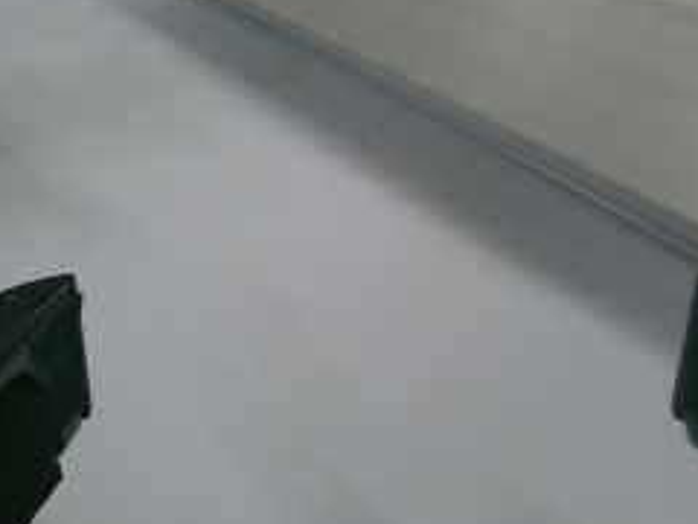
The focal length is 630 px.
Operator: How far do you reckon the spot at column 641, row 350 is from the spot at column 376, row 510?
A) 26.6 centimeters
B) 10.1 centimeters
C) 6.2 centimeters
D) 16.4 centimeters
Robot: B)
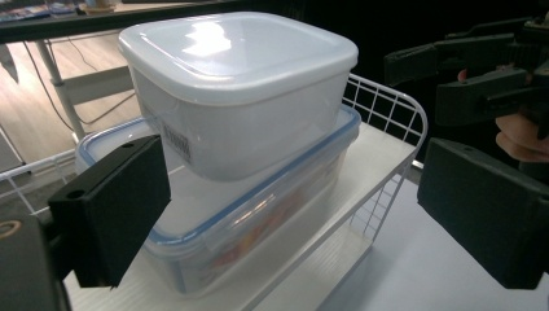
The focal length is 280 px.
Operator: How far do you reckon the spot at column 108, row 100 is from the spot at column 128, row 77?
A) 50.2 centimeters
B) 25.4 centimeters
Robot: A)
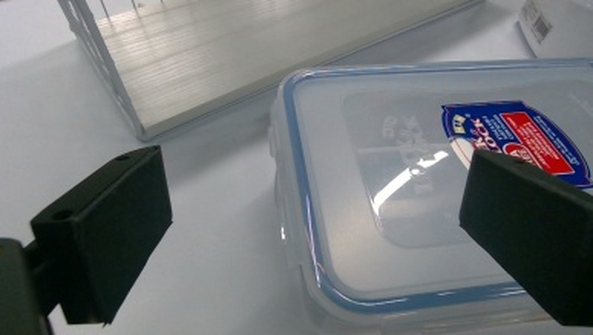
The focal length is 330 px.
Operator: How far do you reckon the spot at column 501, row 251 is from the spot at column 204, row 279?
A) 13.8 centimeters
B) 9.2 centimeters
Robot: A)
